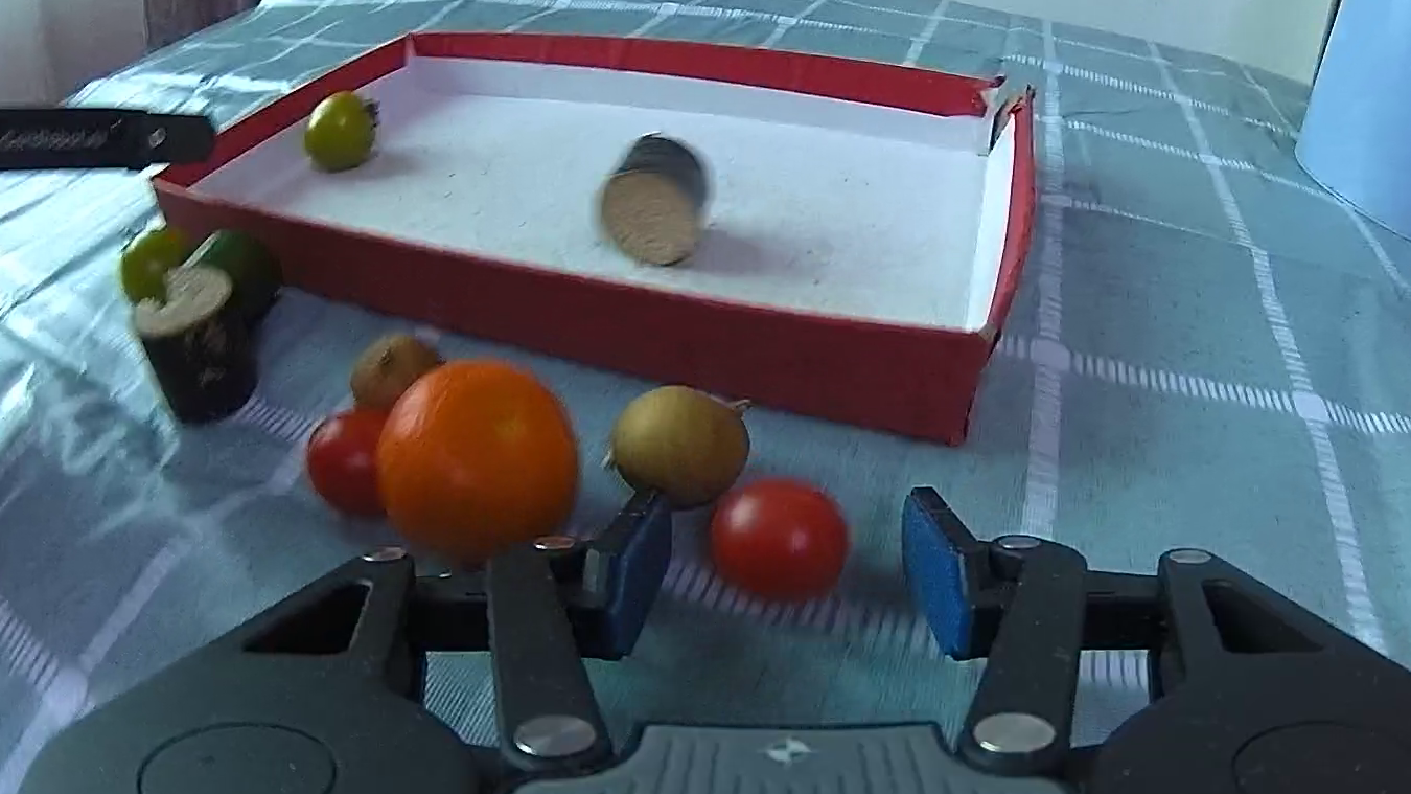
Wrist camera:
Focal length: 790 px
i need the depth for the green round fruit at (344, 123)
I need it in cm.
30.0 centimeters
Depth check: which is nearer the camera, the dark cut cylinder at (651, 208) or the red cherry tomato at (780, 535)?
the red cherry tomato
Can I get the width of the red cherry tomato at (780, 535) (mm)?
27 millimeters
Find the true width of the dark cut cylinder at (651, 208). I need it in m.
0.034 meters
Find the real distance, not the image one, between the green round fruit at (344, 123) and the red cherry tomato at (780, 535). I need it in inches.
11.0 inches
